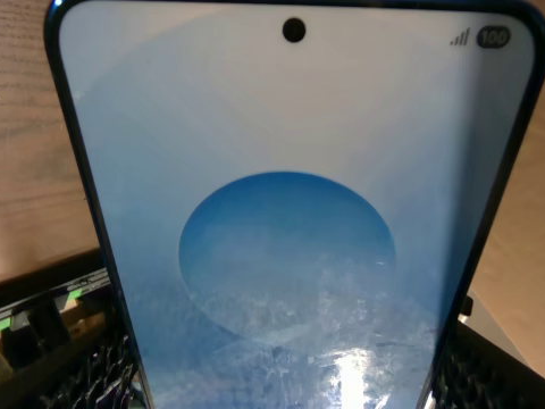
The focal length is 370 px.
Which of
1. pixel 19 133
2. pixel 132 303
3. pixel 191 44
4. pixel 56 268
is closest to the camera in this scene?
pixel 191 44

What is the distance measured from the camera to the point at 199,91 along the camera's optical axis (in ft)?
0.211

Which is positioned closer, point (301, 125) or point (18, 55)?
point (301, 125)

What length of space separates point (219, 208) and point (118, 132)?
2.3cm

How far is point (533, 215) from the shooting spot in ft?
2.417

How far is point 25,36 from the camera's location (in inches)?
5.98

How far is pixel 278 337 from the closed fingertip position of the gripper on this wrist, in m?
0.006

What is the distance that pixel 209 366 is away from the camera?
0.094m

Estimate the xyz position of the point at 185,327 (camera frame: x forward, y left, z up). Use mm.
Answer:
(89, 21, -29)

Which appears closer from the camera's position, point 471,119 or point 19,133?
point 471,119

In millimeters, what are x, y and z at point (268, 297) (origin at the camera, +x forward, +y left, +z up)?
(84, 1, -21)

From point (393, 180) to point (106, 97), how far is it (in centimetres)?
5.4

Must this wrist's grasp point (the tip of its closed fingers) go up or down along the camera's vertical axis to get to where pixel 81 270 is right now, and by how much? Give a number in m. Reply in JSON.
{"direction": "down", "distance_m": 0.031}

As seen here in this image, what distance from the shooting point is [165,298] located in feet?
0.279

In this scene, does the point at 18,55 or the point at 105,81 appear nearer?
the point at 105,81

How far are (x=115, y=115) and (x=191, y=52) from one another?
18 millimetres

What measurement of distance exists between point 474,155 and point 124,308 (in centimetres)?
8.1

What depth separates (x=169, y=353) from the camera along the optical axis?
0.305 ft

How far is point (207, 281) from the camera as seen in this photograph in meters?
0.082

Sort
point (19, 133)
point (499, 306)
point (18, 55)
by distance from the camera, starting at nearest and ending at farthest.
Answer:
point (18, 55)
point (19, 133)
point (499, 306)

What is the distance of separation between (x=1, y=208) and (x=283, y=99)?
24.4 centimetres

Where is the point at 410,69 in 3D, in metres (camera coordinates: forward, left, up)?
(0.061, -0.023, 0.023)

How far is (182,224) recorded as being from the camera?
0.076 m

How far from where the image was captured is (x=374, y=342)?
0.088 m

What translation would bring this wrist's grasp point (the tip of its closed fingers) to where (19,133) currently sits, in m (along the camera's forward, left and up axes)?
(0.098, 0.133, 0.070)

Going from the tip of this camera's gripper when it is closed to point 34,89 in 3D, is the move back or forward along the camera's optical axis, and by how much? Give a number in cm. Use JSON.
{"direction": "forward", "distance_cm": 8.1}
